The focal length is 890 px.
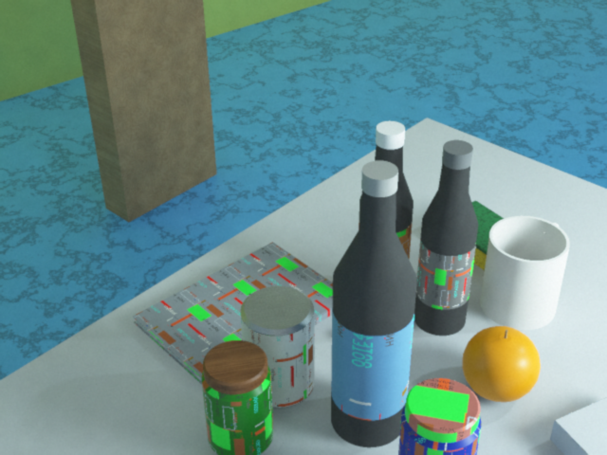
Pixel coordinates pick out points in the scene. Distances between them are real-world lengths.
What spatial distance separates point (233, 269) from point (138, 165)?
136.5 cm

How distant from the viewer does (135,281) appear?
2.247 meters

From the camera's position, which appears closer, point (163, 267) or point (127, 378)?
point (127, 378)

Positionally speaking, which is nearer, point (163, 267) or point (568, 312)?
point (568, 312)

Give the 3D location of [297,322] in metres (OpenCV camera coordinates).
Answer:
(-0.006, 0.093, 0.864)

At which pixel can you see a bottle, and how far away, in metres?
[447,246], 0.933 metres

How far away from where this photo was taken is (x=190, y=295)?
105.3cm

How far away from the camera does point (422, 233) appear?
0.952 m

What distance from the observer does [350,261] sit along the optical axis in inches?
30.44

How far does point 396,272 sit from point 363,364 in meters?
0.101

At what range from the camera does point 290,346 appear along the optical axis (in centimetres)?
86.8

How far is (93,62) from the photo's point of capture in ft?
7.211

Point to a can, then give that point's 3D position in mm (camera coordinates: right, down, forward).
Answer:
(283, 339), at (-20, 109, 860)

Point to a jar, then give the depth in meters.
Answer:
[237, 398], 0.811 meters

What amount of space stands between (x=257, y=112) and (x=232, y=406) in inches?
87.33

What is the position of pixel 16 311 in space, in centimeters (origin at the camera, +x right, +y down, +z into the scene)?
(-69.9, 20.5, 215.7)

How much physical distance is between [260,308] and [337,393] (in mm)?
113

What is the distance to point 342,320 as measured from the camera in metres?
0.797

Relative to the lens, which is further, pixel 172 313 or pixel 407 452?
pixel 172 313

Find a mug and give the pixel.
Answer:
(521,281)

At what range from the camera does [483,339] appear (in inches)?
35.53
